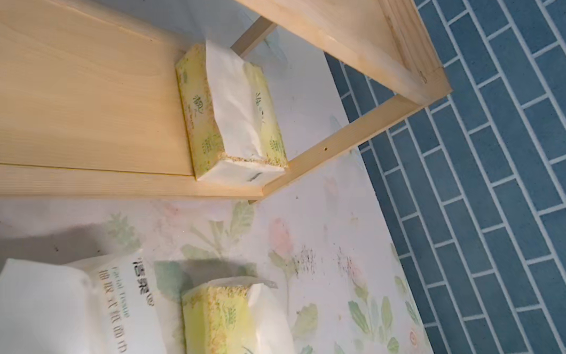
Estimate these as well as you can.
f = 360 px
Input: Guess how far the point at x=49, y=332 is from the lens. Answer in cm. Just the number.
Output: 17.5
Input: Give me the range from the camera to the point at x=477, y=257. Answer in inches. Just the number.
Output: 25.5
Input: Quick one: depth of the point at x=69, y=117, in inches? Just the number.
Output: 10.5
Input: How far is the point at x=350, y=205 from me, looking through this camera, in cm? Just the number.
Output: 60.4
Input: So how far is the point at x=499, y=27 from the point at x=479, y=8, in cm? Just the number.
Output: 4.9
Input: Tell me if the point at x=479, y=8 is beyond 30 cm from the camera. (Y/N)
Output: Y
